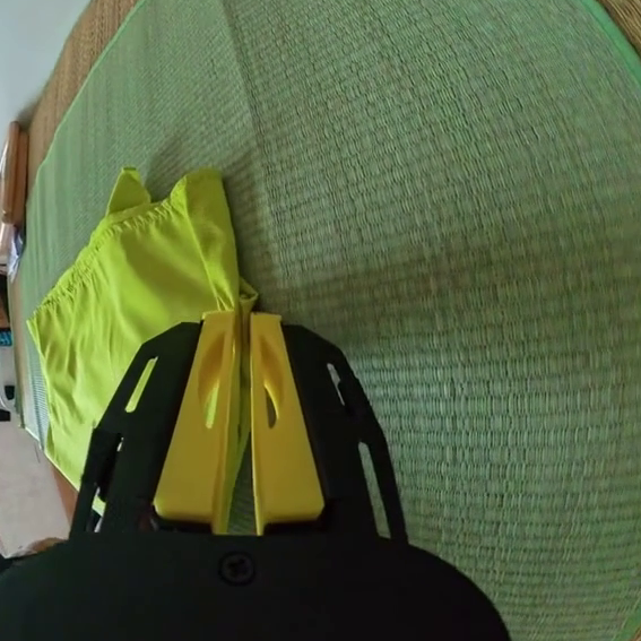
<question>How distant is the surface at (x=217, y=140) from the mat at (x=461, y=169)? [cm]</question>
<answer>around 14.1 centimeters</answer>
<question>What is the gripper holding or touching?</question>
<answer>A piece of bright fabric</answer>
<question>What's nearer the camera in this picture, the surface at (x=205, y=236) or the surface at (x=110, y=231)?</question>
<answer>the surface at (x=205, y=236)</answer>
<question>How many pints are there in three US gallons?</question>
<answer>There are 24 US pints in three US gallons.</answer>
<question>depth of the mat at (x=461, y=169)
[cm]</question>
<answer>around 11.2 centimeters</answer>
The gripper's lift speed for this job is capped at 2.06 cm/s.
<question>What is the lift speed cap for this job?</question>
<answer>The lift speed is capped at 2.06 cm/s.</answer>
<question>Need depth of the surface at (x=235, y=192) from the camera. [cm]</question>
<answer>around 16.9 centimeters</answer>
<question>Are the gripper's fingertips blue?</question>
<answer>No, they are yellow.</answer>
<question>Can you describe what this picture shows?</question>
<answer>A black gripper with yellow fingers is at the edge of a lime-yellow cloth lying on a green woven mat, with some clutter at the left edge.</answer>
